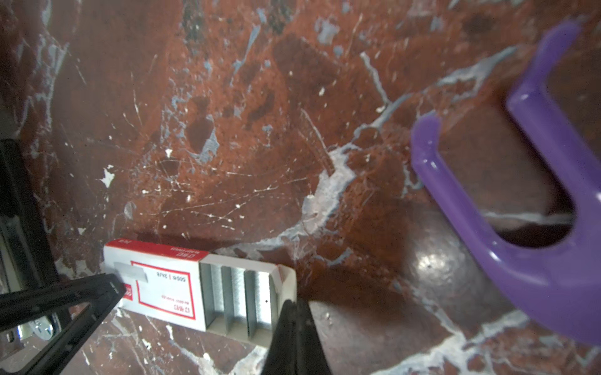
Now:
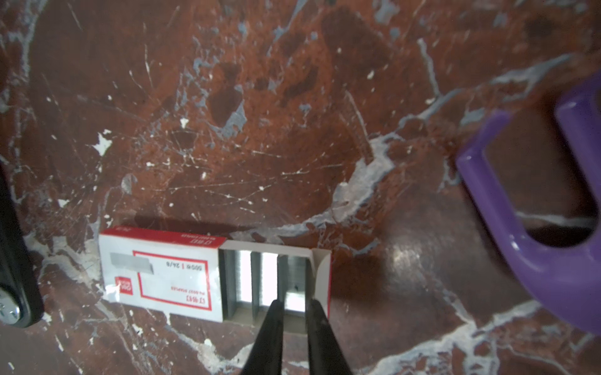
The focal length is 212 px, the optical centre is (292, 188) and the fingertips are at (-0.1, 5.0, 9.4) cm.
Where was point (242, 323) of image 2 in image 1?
[230, 337]
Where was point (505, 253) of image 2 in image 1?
[477, 257]
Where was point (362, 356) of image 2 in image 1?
[350, 371]
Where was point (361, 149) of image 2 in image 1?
[322, 162]
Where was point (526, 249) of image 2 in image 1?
[498, 251]
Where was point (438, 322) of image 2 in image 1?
[423, 333]
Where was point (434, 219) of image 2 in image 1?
[403, 225]
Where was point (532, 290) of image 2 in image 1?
[511, 296]
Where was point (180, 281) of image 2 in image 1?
[168, 290]
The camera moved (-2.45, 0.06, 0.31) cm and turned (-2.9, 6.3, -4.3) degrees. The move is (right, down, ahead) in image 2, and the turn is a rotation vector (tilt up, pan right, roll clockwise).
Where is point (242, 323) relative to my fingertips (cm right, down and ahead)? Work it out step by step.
Same point in image 1: (230, 337)
Lens distortion: small
Without the rotation = (230, 337) rotated by (2.9, -6.3, 4.3) degrees = (195, 321)
Parallax in x = 195 - 242 = -47 px
Pixels from centre = 195 - 292 = -97 px
Depth = (focal length * move right - pixels from centre * move ahead) / parallax = (212 * (-2.45) - (-97) * 0.31) / (-47) = (-519.4 - (-30.07)) / (-47) = -489.33 / (-47) = 10.4 cm
Right of the camera: about -2.4 cm
Down from the camera: about 6.2 cm
From the fingertips = (right, down, depth) - fingertips = (-2.4, 6.2, 10.4) - (-0.1, 5.0, 9.4) = (-2.3, 1.2, 1.0) cm
If I closed now, would that point be between the fingertips? maybe
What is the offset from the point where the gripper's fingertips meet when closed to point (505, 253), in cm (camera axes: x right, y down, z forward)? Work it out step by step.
Same point in image 1: (477, 257)
Lens distortion: small
Without the rotation = (477, 257) rotated by (2.9, -6.3, 4.3) degrees = (432, 252)
Parallax in x = 432 - 505 = -73 px
Pixels from centre = 432 - 292 = 140 px
Depth = (focal length * move right - pixels from centre * move ahead) / parallax = (212 * (-2.45) - 140 * 0.31) / (-73) = (-519.4 - 43.4) / (-73) = -562.8 / (-73) = 7.7 cm
Right of the camera: about 7.8 cm
Down from the camera: about 2.2 cm
From the fingertips = (right, down, depth) - fingertips = (7.8, 2.2, 7.7) - (-0.1, 5.0, 9.4) = (7.9, -2.8, -1.7) cm
If I closed now, would that point be between the fingertips? no
